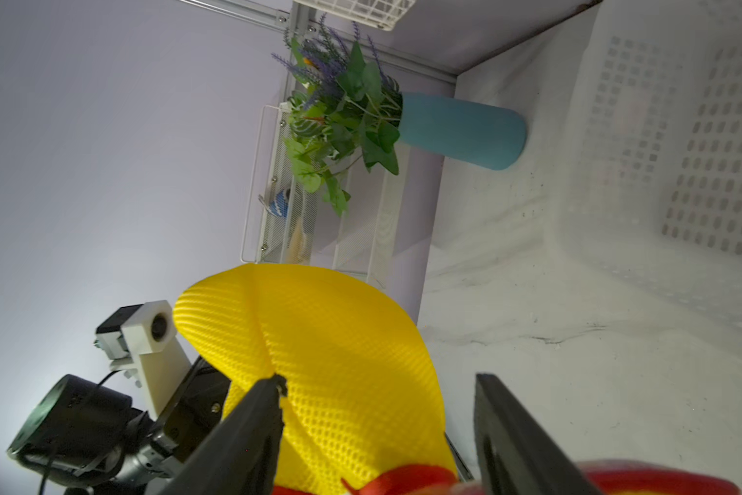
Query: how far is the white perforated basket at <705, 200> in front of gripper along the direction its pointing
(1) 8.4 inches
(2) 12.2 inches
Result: (1)
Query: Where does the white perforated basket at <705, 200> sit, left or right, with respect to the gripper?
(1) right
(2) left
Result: (1)
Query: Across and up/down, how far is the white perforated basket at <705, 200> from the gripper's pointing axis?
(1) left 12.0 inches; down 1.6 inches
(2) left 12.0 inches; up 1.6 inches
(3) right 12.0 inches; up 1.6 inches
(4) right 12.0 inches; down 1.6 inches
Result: (4)
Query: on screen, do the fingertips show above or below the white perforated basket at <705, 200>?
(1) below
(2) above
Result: (1)
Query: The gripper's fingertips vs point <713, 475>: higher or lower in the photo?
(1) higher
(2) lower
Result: (1)
